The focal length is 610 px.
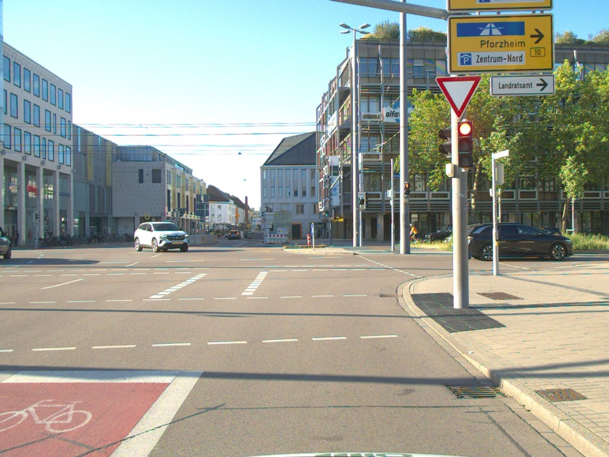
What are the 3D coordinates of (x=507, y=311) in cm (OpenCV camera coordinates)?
(350, 136, 1048)

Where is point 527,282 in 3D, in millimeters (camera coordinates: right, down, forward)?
(5647, 1302, 15355)

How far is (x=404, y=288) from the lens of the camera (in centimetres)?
1489

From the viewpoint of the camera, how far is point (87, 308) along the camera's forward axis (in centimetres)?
1129

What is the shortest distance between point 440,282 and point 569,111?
4888 centimetres

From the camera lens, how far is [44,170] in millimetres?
80567

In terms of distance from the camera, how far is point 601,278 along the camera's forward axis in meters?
16.1

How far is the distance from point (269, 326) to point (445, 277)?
965cm

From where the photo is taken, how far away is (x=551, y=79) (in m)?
10.8

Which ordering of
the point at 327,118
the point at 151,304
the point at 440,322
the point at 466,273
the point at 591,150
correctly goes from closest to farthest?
the point at 440,322 → the point at 151,304 → the point at 466,273 → the point at 591,150 → the point at 327,118

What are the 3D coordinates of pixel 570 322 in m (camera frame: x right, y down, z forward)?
(3.96, 1.33, 9.00)

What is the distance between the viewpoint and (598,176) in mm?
62268

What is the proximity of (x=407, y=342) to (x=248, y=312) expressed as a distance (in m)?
3.63

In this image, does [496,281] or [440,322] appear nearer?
[440,322]

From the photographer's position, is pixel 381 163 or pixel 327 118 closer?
pixel 381 163

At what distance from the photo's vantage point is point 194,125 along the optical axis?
111 feet

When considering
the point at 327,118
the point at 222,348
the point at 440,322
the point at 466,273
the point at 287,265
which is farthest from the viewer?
the point at 327,118

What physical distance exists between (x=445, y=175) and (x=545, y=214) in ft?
49.8

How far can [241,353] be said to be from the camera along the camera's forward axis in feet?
24.6

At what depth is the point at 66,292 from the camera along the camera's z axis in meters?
14.3

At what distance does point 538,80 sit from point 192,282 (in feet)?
33.0

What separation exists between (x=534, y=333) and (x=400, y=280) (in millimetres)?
8644

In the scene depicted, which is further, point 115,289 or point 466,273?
point 466,273
